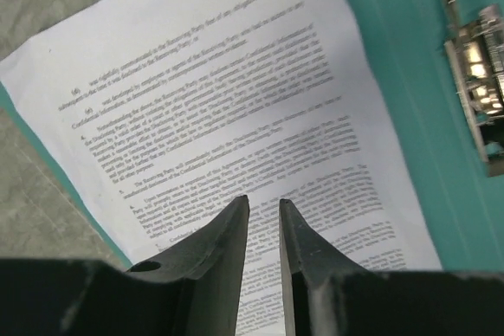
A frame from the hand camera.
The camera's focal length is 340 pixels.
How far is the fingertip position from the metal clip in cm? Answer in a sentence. Right now, the metal clip is 15.6 cm from the gripper tips.
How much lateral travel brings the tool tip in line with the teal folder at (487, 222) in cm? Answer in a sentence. The sideways correction needed to align the end effector with the teal folder at (487, 222) is 15.3 cm to the right.
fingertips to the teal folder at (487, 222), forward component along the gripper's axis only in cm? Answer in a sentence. In the gripper's forward direction, the gap from the tips to the teal folder at (487, 222) measures 3.8 cm.
